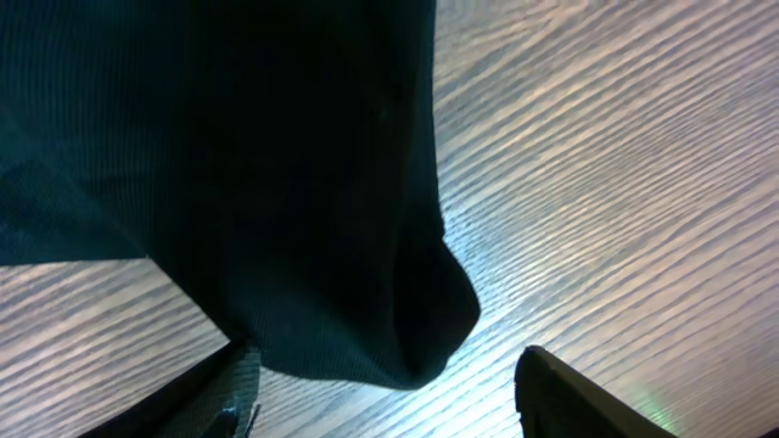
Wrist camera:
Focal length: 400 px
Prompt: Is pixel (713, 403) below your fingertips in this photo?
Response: yes

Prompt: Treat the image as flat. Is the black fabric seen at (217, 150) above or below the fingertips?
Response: above

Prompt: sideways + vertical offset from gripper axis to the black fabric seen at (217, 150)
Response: left: 0.04 m and up: 0.05 m

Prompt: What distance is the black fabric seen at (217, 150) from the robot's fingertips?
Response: 0.06 m

